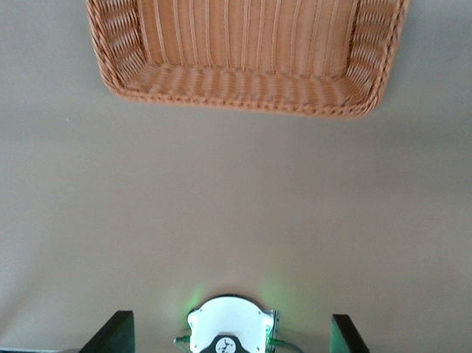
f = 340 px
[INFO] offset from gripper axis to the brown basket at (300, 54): 2.7 inches right / 9.2 inches up
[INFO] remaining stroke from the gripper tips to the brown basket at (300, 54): 11.5 inches
